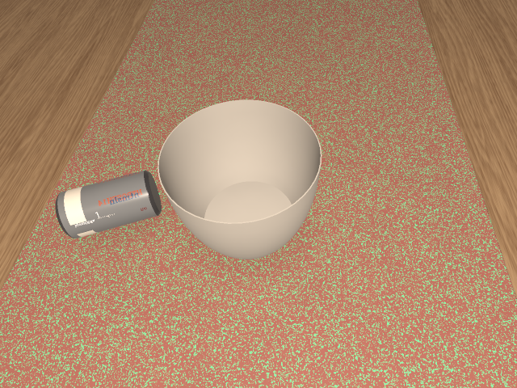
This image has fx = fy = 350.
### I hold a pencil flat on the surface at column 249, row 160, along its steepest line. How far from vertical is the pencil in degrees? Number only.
18

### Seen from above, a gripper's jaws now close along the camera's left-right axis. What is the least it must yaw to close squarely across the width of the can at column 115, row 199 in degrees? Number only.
78

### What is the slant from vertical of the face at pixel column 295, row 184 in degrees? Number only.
19

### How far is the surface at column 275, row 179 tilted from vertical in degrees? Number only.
23

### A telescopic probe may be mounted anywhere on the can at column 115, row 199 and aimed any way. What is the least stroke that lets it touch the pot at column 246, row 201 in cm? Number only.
4

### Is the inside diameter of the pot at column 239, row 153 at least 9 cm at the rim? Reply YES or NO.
YES

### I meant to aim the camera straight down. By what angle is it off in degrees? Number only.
36

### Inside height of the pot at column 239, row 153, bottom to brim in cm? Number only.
13

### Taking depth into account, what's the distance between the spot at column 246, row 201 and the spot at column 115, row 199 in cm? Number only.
18

